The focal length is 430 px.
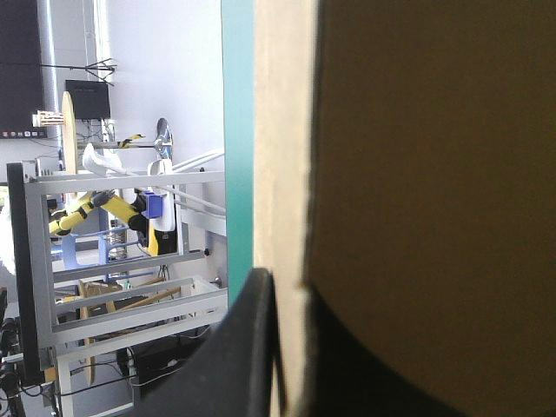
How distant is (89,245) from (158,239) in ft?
3.448

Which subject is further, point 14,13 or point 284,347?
point 14,13

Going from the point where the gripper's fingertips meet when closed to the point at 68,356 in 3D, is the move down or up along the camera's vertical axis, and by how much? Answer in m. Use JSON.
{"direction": "down", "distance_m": 0.599}

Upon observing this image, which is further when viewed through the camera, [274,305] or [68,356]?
[68,356]

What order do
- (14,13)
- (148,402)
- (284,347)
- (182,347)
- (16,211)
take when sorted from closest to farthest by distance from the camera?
1. (148,402)
2. (284,347)
3. (16,211)
4. (182,347)
5. (14,13)

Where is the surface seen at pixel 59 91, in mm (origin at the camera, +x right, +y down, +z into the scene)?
(-2251, -1001, 4539)

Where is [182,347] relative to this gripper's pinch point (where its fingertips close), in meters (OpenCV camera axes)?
(-0.631, 1.067, 2.842)

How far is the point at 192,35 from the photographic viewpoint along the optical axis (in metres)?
2.940

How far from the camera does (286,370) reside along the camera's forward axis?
8.6cm

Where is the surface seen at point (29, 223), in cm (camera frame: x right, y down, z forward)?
(-80.8, 12.1, 142.9)

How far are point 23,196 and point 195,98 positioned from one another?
1.727 metres

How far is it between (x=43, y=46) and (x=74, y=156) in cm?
248.8

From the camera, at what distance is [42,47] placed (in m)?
4.450

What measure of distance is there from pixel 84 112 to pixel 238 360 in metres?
5.089

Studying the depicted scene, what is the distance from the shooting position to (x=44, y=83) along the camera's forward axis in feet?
14.674

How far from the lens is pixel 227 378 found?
0.224 ft

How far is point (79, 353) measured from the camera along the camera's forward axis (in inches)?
64.77

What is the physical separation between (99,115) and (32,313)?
3.743 meters

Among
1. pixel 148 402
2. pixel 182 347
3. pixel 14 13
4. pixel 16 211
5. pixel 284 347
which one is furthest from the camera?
pixel 14 13

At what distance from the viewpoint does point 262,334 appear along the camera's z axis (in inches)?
3.28

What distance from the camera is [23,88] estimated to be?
4.387 meters

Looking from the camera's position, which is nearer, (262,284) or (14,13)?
(262,284)

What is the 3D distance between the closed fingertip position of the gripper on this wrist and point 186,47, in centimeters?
314.9

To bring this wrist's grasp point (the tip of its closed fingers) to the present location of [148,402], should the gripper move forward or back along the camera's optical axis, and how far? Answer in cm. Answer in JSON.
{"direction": "back", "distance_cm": 5.8}

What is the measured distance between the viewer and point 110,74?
4.752 m

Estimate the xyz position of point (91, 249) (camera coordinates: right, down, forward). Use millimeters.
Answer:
(-1632, 560, 3858)
